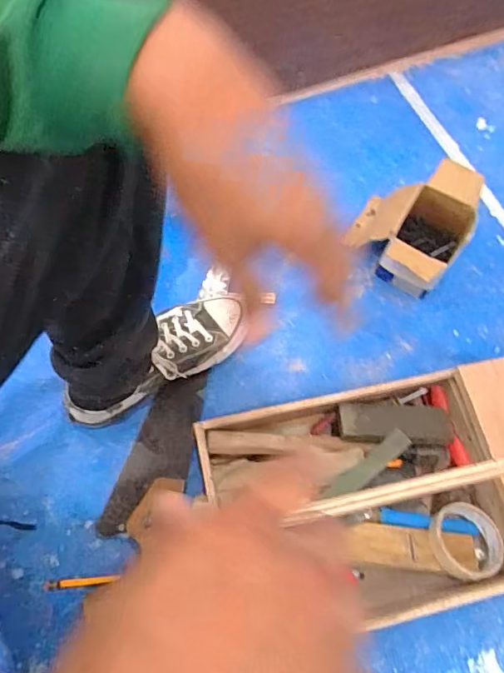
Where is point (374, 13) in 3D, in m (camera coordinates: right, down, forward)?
(0.204, -0.537, 0.818)

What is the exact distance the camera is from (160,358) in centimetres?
65.3

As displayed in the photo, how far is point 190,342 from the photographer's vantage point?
2.252 feet

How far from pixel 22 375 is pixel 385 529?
1.796 feet

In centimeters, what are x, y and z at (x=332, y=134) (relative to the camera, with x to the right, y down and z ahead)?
(14.5, -36.4, 88.6)

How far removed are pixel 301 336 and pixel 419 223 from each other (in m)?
0.26

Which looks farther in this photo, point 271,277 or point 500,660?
point 271,277

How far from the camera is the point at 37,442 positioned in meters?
0.69

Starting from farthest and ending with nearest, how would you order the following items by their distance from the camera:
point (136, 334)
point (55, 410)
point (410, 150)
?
point (410, 150)
point (55, 410)
point (136, 334)

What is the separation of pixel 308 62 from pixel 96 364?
681 millimetres

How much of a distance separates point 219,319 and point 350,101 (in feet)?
1.66

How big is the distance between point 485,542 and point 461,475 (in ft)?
0.71

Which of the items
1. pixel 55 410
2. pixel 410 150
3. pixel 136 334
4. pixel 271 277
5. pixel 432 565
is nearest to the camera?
pixel 136 334

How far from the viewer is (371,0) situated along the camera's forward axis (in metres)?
0.80

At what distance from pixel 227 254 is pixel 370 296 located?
0.55m

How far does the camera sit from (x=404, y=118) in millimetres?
900

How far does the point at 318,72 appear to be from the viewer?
910 mm

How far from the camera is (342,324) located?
2.508ft

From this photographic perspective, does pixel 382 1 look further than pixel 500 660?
Yes

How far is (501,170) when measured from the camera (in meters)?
0.88

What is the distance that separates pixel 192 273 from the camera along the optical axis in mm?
789

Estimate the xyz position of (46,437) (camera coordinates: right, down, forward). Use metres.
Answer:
(-0.289, 0.142, 0.691)

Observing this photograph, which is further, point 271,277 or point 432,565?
point 271,277
